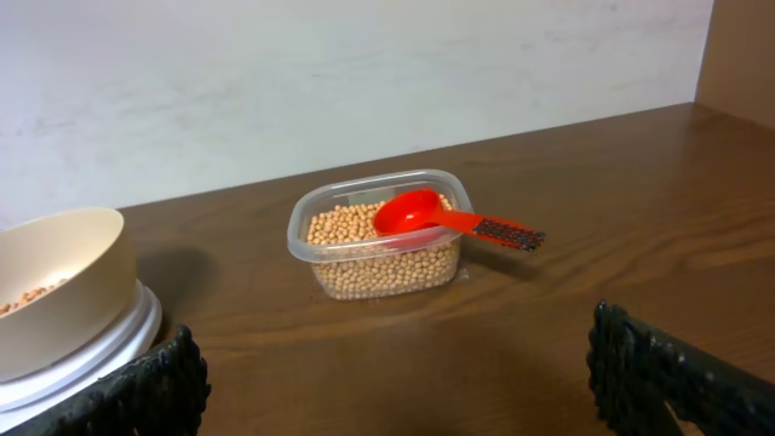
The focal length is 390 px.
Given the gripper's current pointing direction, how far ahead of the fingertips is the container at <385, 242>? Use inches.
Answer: About 7.6 in along the axis.
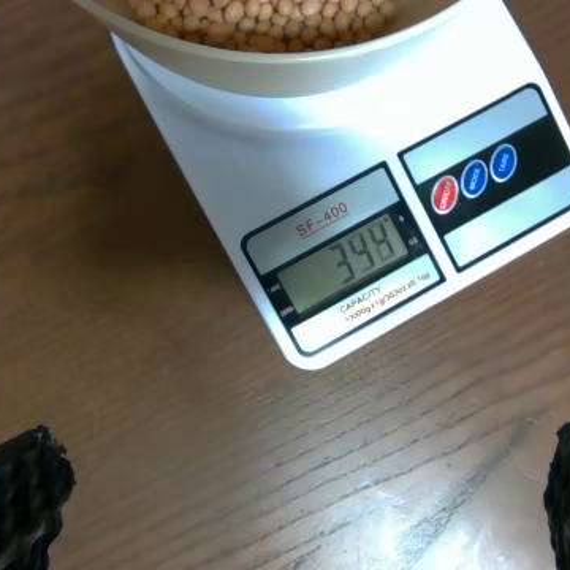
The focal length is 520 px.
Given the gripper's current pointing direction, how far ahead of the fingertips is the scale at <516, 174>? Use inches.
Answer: About 5.7 in along the axis.
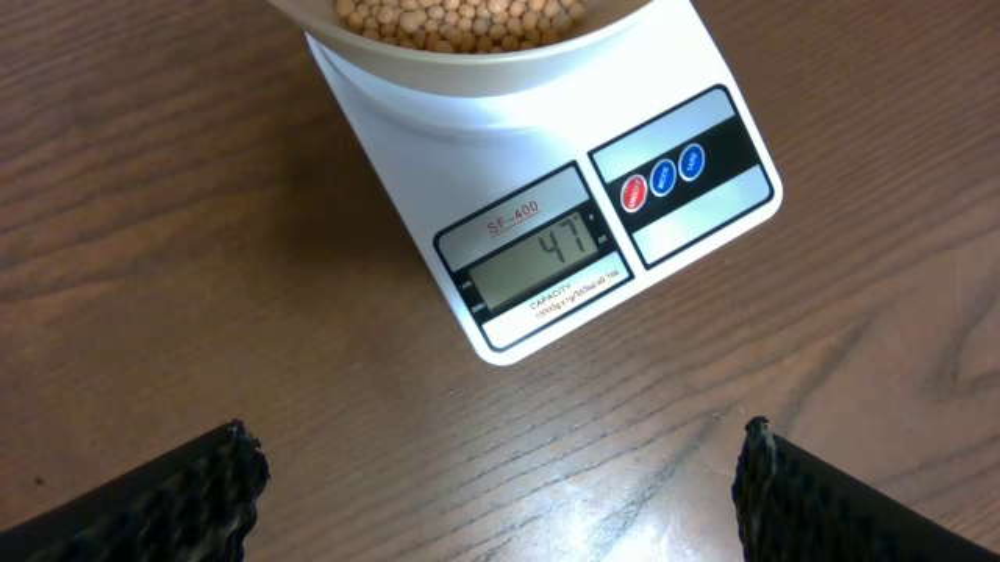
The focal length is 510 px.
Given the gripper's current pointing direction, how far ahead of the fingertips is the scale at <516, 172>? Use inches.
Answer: About 5.5 in along the axis.
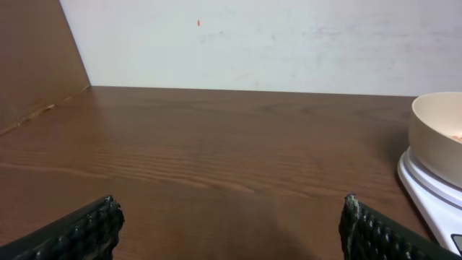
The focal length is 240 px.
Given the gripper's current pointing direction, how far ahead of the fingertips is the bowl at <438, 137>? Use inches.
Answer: About 5.8 in along the axis.
